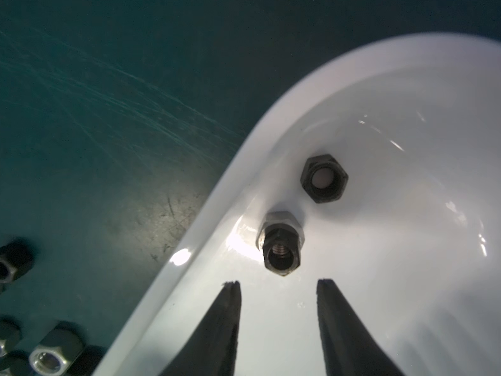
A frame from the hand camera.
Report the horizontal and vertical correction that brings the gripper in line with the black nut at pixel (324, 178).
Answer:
Right: 2.2 cm and up: 3.9 cm
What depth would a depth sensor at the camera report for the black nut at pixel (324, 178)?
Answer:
About 11.2 cm
